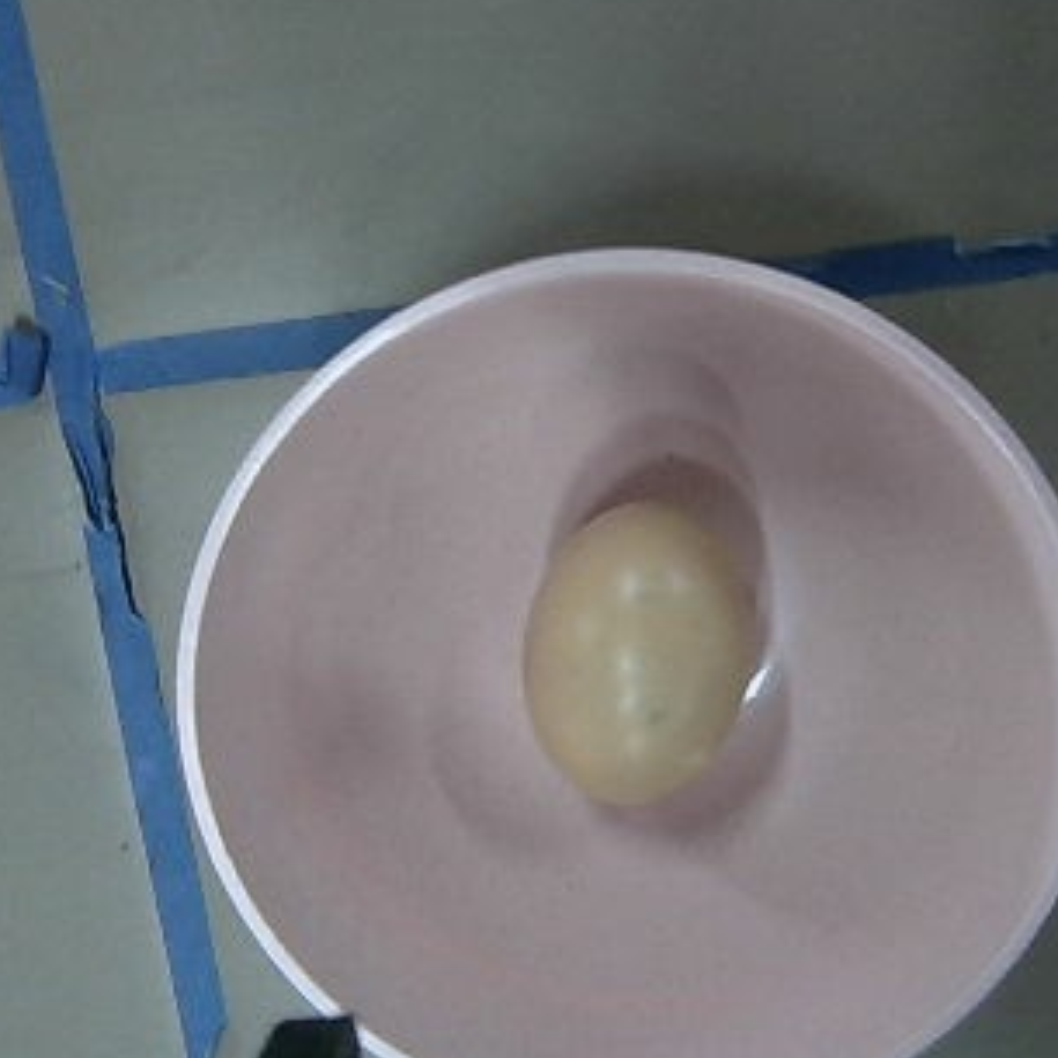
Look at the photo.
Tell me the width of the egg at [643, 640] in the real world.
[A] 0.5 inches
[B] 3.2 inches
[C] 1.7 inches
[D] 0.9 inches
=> C
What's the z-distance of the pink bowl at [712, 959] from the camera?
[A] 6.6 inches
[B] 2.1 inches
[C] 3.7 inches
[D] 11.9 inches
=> D
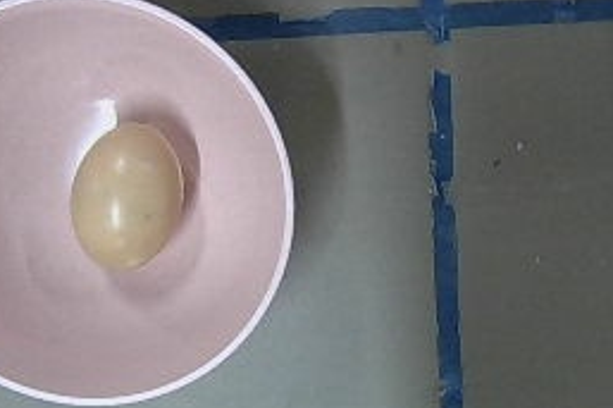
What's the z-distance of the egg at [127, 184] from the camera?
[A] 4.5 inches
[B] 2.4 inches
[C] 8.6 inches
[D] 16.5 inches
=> D
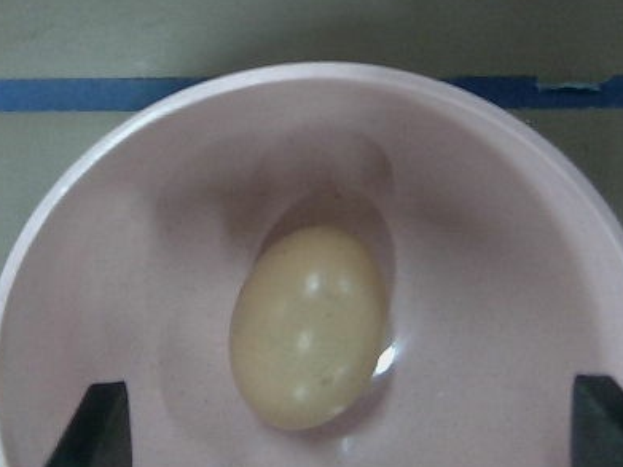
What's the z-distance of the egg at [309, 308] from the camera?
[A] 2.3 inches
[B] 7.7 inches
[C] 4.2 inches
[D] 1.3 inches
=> B
